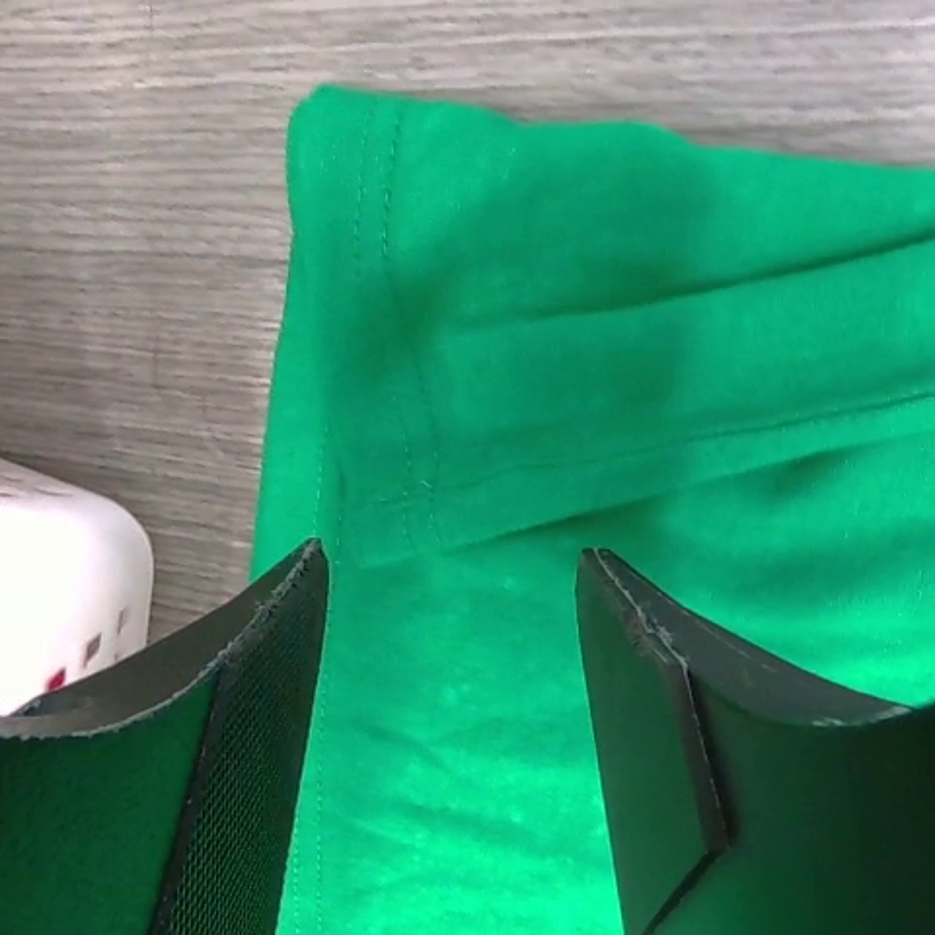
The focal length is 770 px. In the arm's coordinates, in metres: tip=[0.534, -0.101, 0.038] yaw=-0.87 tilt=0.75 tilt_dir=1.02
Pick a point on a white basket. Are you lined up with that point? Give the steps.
White basket: pixel (2, 579)
Going straight down, the gripper lands at: (471, 552)
Error right in the image ≈ -0.073 m
Error up in the image ≈ 0.002 m
Image right, in the arm's axes = (cos(yaw), sin(yaw)) = (cos(-0.87), sin(-0.87)) = (0.645, -0.764)
Image up, in the arm's axes = (-sin(yaw), cos(yaw)) = (0.764, 0.645)
Move = error right × image right + error up × image up = -0.073 × (0.645, -0.764) + 0.002 × (0.764, 0.645) = (-0.046, 0.057) m
Target = tip + move = (0.534, -0.101) + (-0.046, 0.057) = (0.488, -0.044) m
Distance to move = √((-0.046)² + 0.057²) = 0.073 m
Lined up (within 0.02 m)? 0.073 ≥ 0.02, so no
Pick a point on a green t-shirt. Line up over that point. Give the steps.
Green t-shirt: pixel (787, 380)
Going straight down, the gripper lands at: (471, 552)
Error right in the image ≈ 0.059 m
Error up in the image ≈ 0.037 m
Image right, in the arm's axes = (cos(yaw), sin(yaw)) = (cos(-0.87), sin(-0.87)) = (0.645, -0.764)
Image up, in the arm's axes = (-sin(yaw), cos(yaw)) = (0.764, 0.645)
Move = error right × image right + error up × image up = 0.059 × (0.645, -0.764) + 0.037 × (0.764, 0.645) = (0.066, -0.021) m
Target = tip + move = (0.534, -0.101) + (0.066, -0.021) = (0.600, -0.122) m
Distance to move = √(0.066² + (-0.021)²) = 0.069 m
Lined up before moving (within 0.02 m)? 0.069 ≥ 0.02, so no
